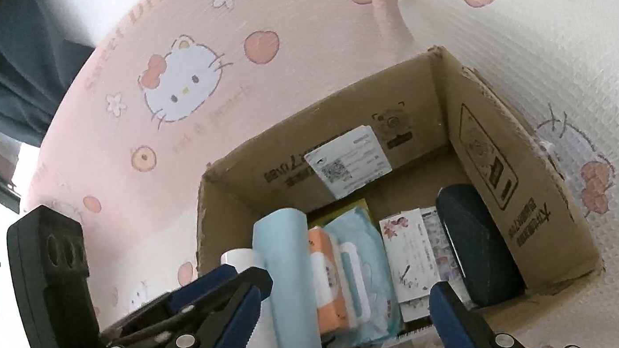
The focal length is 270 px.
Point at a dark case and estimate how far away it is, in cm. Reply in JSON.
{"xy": [475, 245], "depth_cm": 27.2}
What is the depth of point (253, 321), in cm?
9.7
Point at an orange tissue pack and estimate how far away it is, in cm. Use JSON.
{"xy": [329, 281], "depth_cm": 25.4}
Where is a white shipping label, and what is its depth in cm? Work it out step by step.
Position in the image: (349, 166)
Edges: (320, 178), (380, 145)
Apparent span = √((380 - 320)² + (178 - 145)²) = 68 px
True span ≈ 8.0 cm
Depth = focal length · true span / apparent span = 270 · 8.0 / 68 = 31.8 cm
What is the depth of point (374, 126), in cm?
27.9
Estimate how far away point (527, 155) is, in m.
0.159
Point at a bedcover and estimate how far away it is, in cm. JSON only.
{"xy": [183, 77], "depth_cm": 40.4}
